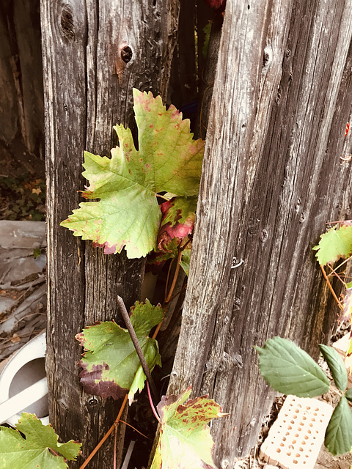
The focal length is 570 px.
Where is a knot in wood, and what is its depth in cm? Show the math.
Pixel: (67, 23)
Edge pixels: (65, 5), (69, 38)
Apparent size = sqrt((69 - 65)^2 + (38 - 5)^2) = 33 px
True size: about 2.8 cm
Distance from the camera = focal length * true size / apparent size = 570 * 2.8 / 33 = 48.4 cm
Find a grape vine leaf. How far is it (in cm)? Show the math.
Pixel: (137, 179)
Edge pixels: (97, 245), (178, 111)
Apparent size = sqrt((178 - 97)^2 + (245 - 111)^2) = 157 px
True size: about 14.0 cm
Distance from the camera = focal length * true size / apparent size = 570 * 14.0 / 157 = 50.8 cm
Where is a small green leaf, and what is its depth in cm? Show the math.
Pixel: (119, 354)
Edge pixels: (89, 393), (158, 305)
Apparent size = sqrt((158 - 89)^2 + (393 - 305)^2) = 112 px
True size: about 11.5 cm
Distance from the camera = focal length * true size / apparent size = 570 * 11.5 / 112 = 58.5 cm
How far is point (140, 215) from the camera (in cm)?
53.0
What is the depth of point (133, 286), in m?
0.590
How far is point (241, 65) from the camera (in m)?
0.461
